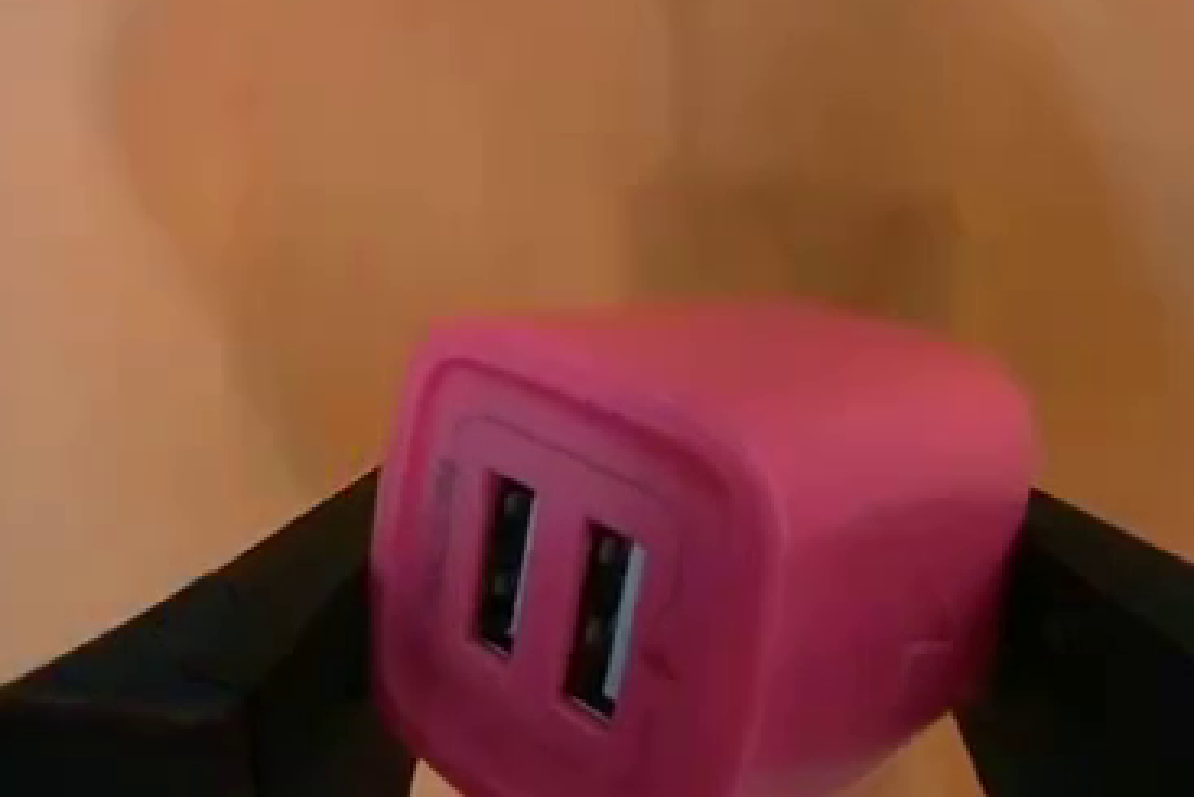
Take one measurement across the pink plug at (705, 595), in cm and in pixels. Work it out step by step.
Actual size ~ 4.9 cm
Endpoints: (375, 595), (997, 595)
Apparent size = 997 - 375 = 622 px
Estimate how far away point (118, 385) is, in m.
0.134
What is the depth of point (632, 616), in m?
0.071
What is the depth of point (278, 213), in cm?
13.1
